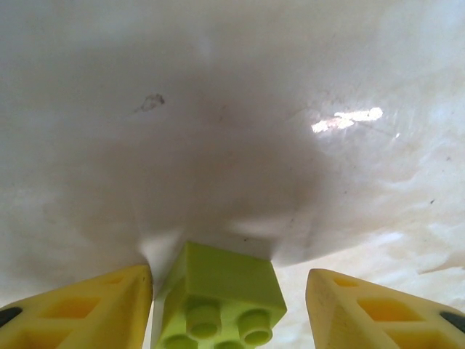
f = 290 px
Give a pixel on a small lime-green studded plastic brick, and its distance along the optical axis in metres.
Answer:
(218, 273), 0.084 metres
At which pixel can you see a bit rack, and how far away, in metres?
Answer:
I can't see the bit rack here.
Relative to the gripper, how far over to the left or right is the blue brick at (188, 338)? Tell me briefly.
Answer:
I can't spot any blue brick.
